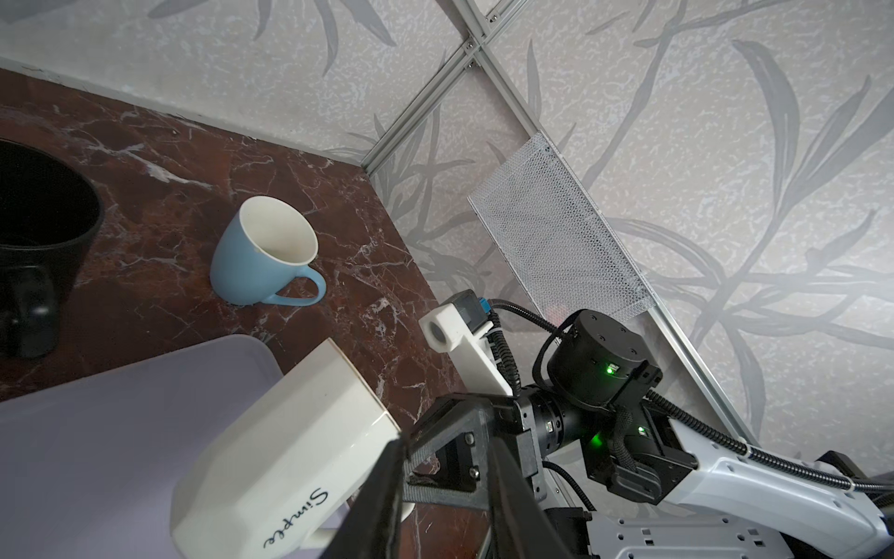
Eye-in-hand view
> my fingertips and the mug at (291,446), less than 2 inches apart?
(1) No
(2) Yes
1
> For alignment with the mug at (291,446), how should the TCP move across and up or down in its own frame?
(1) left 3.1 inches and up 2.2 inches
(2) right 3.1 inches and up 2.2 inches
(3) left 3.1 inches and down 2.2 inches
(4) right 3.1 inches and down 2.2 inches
3
